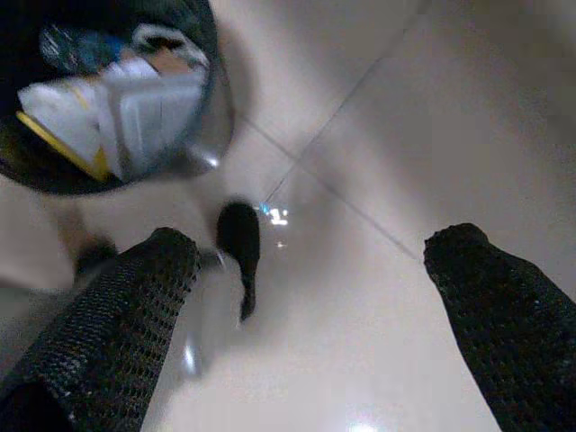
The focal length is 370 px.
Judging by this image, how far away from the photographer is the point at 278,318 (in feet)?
1.899

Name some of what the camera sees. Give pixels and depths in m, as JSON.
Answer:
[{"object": "bin", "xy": [99, 89], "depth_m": 0.379}]

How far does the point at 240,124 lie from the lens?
562mm

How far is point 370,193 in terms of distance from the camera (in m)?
0.559

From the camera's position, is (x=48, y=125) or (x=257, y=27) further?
(x=257, y=27)

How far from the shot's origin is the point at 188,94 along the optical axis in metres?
0.417

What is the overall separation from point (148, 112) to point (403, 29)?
387mm

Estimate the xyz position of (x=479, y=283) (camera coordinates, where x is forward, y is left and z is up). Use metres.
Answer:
(0.079, -0.042, -0.016)

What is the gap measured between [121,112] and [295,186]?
272 millimetres

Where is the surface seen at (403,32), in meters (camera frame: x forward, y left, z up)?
(0.532, -0.174, 0.264)

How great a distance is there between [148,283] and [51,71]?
0.462m

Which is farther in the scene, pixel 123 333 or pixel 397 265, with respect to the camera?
pixel 397 265

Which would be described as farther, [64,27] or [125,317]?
[64,27]

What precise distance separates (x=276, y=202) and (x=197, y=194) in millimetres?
126

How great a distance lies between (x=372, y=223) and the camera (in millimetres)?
562

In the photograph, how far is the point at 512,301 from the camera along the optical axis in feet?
0.228

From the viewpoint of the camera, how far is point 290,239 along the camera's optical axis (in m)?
0.573

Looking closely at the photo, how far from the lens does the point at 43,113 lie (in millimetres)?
399
